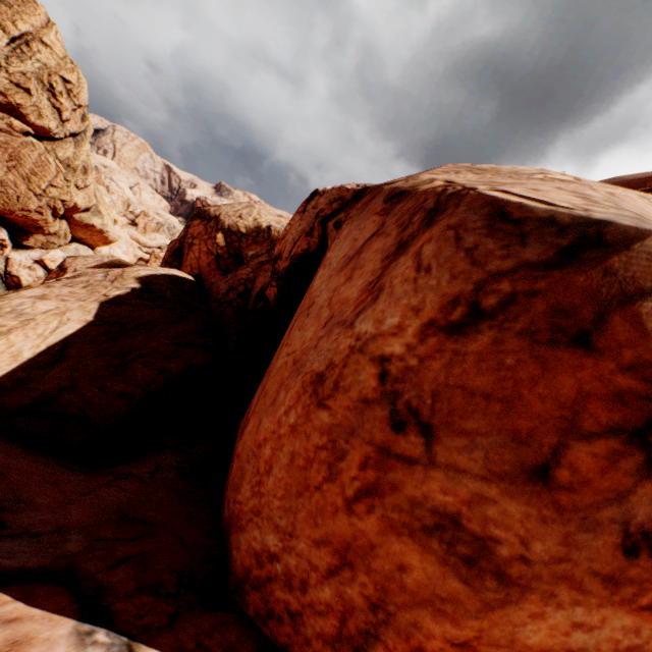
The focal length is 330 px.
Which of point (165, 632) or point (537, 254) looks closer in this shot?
point (537, 254)

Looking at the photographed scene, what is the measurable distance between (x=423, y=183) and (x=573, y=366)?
4896mm

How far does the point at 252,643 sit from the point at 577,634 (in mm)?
4043

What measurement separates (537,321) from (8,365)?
13.2 metres

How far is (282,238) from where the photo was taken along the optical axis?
45.8ft

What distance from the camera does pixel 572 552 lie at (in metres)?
3.09

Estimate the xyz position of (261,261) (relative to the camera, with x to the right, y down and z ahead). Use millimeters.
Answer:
(-3631, -3631, 18297)

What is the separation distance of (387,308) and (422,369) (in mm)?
958

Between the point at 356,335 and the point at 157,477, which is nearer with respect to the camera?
the point at 356,335

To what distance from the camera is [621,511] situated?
116 inches

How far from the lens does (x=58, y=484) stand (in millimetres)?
6875

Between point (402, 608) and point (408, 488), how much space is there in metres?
1.30

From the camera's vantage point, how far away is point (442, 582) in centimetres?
345

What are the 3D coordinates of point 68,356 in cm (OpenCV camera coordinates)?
(-833, 97, 1056)

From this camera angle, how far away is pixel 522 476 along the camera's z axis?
3123mm

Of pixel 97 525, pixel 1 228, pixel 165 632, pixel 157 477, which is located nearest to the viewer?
pixel 165 632

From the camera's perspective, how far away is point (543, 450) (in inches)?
120

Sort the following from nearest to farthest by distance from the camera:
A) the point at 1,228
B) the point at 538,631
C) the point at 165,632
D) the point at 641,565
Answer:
the point at 641,565 < the point at 538,631 < the point at 165,632 < the point at 1,228

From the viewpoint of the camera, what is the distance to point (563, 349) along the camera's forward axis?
2.94 meters

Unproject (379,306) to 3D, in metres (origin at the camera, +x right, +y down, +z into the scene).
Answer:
(0.72, -0.27, 4.41)

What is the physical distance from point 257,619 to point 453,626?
128 inches

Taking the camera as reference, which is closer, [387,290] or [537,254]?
[537,254]

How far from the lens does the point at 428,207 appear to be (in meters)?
4.98
